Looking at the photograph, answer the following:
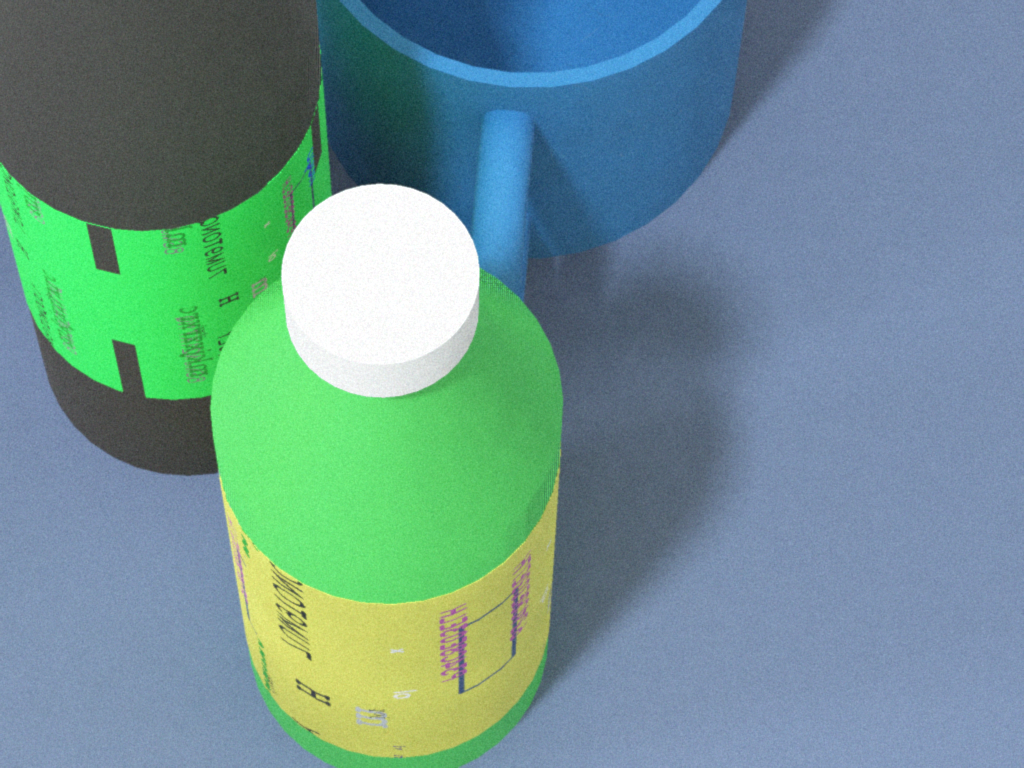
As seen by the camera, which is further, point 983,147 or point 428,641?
point 983,147

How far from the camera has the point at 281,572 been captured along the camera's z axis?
625mm

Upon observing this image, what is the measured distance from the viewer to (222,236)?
64.4 centimetres

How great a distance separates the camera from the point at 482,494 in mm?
603

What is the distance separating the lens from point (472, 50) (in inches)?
30.42

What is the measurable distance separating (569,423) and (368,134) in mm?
70

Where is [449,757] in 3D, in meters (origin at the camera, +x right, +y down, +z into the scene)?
(-0.012, 0.071, 0.710)

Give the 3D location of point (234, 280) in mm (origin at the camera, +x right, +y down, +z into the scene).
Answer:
(-49, -18, 662)

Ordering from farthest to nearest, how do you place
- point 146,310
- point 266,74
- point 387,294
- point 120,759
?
point 120,759 > point 146,310 > point 266,74 > point 387,294

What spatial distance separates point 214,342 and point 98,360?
0.083ft

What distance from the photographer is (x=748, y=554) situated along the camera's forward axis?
735mm

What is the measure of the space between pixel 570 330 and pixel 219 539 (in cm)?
8.2

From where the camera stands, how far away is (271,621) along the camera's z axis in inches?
25.91

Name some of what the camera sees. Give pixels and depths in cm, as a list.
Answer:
- mug (531, 126): 69.9 cm

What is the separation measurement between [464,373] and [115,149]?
71 mm

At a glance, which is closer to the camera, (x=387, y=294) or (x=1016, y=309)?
(x=387, y=294)

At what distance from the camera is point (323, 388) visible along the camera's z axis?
23.00 inches

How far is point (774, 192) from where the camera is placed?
76.6 cm
